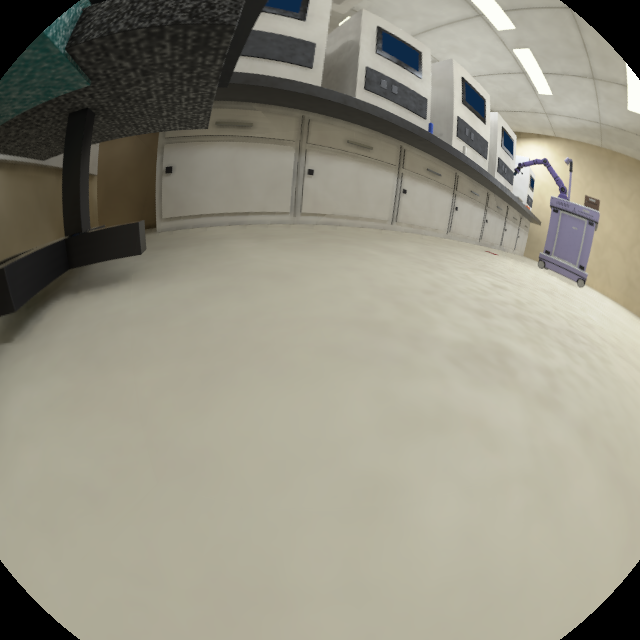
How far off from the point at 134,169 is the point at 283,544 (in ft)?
6.570

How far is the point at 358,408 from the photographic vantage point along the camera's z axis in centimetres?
18.1

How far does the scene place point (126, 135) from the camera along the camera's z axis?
0.478 m

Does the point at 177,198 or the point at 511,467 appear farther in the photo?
the point at 177,198

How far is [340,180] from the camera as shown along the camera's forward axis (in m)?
1.471

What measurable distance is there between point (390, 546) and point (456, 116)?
111.31 inches

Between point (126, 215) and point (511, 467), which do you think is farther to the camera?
point (126, 215)

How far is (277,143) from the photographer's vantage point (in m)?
1.182

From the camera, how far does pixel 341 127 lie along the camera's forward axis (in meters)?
1.273

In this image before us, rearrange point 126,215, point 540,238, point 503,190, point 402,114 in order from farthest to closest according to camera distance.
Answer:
point 540,238 → point 503,190 → point 402,114 → point 126,215

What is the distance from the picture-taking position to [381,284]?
47.3 cm

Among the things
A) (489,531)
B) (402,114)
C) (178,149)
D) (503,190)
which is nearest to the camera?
(489,531)

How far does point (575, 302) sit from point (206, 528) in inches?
59.78

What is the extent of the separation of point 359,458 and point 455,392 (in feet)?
0.403

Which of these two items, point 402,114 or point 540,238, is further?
point 540,238

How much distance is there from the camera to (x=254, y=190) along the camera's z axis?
1260mm

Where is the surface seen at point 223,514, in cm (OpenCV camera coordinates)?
(-5.3, 10.7, 9.5)

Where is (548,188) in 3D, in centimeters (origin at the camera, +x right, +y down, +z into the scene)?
(513.9, -295.7, 306.9)

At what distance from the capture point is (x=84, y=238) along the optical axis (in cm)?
30.7

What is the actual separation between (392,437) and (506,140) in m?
3.999

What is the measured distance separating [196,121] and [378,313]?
848mm

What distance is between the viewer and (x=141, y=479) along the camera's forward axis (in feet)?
0.320

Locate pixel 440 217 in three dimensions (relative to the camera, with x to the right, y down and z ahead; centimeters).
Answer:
(121.7, -103.5, 207.6)
